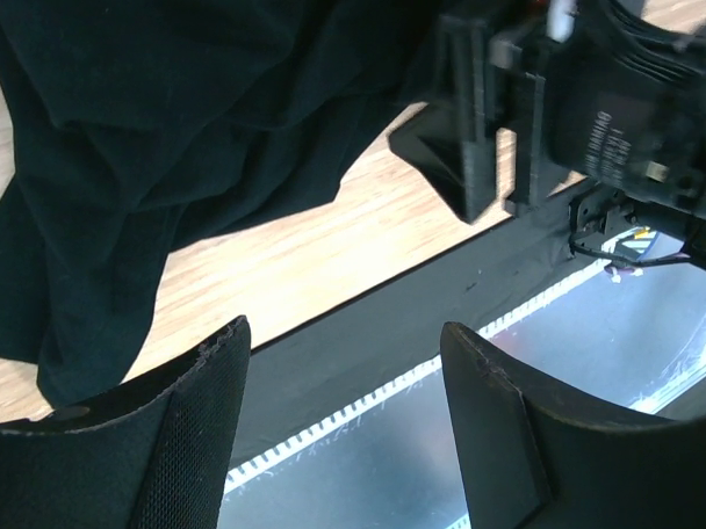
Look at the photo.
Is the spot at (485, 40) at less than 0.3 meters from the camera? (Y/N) Y
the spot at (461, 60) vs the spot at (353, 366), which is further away spot at (353, 366)
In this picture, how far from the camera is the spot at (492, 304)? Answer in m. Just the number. 0.440
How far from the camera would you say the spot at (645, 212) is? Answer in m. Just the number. 0.444
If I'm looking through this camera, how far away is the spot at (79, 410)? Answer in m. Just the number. 0.076
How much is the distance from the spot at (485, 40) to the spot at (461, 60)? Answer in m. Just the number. 0.012
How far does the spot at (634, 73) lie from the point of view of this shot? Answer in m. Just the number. 0.150
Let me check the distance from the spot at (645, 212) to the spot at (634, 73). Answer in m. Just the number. 0.353
